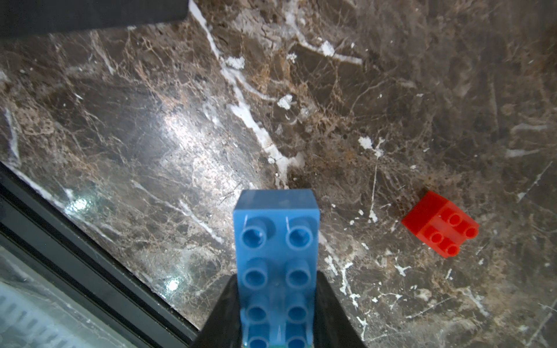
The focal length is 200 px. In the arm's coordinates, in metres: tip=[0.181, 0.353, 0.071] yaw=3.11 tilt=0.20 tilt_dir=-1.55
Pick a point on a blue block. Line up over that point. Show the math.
Blue block: at (275, 215)
Going straight down, the gripper lands at: (279, 284)
Error right in the image ≈ -0.001 m
Error up in the image ≈ 0.042 m
Image right, in the arm's axes = (cos(yaw), sin(yaw)) = (cos(3.11), sin(3.11)) = (-1.000, 0.032)
Image up, in the arm's axes = (-sin(yaw), cos(yaw)) = (-0.032, -1.000)
Move = error right * image right + error up * image up = -0.001 * (-1.000, 0.032) + 0.042 * (-0.032, -1.000) = (0.000, -0.042) m
New position = tip + move = (0.181, 0.353) + (0.000, -0.042) = (0.181, 0.311) m
Length of the move = sqrt(0.000^2 + (-0.042)^2) = 0.042 m
Already lined up (within 0.02 m)? 0.042 >= 0.02, so no
